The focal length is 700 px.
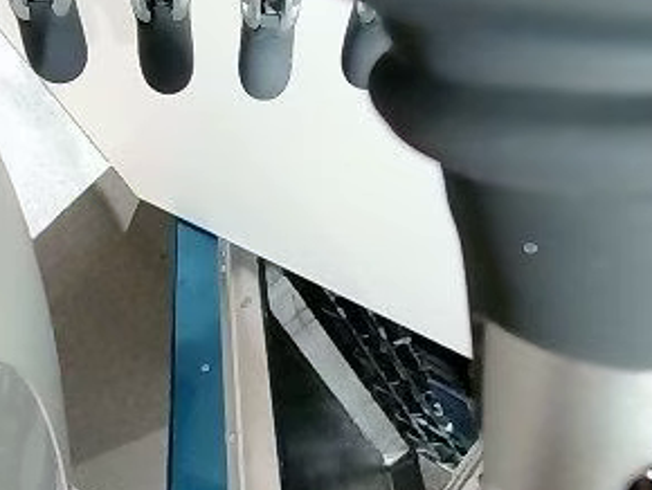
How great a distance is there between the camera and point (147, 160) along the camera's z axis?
0.62 metres

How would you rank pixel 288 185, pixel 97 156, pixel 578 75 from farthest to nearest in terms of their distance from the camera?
pixel 97 156 > pixel 288 185 > pixel 578 75

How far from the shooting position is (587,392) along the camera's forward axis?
0.239 ft

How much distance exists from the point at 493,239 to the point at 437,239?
1.110 ft

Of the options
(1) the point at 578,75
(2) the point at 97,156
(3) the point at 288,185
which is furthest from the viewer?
(2) the point at 97,156

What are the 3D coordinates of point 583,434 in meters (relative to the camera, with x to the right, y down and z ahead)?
(0.025, 0.019, 0.076)

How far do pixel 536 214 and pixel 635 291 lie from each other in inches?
0.41

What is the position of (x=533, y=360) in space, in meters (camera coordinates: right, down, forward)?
(0.020, 0.011, 0.074)

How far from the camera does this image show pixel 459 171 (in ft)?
0.21

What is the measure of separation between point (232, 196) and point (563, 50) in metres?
0.51

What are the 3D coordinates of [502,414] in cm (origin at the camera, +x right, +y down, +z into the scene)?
(1.9, 1.8, 8.1)

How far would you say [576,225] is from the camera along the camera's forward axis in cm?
6.3

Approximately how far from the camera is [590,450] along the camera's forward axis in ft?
0.25

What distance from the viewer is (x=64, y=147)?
0.73 metres

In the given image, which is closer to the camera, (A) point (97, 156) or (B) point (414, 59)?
(B) point (414, 59)

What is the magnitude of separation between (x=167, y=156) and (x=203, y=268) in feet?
0.38

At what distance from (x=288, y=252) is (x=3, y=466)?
43.0cm

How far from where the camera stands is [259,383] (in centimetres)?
55.5

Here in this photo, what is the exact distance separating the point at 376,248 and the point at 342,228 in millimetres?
27

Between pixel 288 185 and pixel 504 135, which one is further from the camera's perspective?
pixel 288 185

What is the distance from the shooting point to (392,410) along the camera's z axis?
784 mm

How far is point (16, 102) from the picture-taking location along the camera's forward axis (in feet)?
2.27
